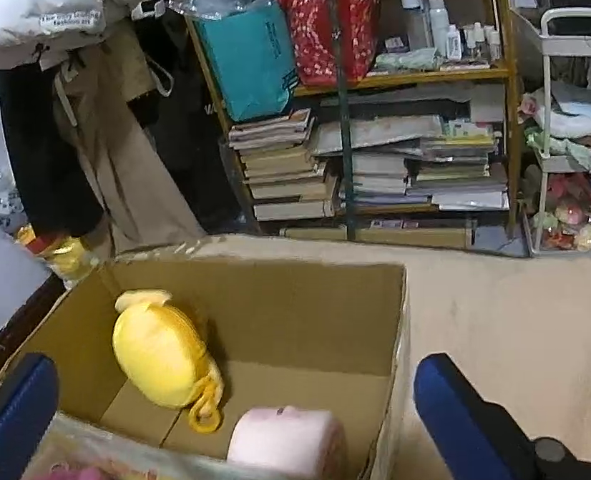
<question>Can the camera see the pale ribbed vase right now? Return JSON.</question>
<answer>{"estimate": false}</answer>
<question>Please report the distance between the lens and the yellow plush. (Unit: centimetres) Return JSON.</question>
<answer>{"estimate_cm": 30.7}</answer>
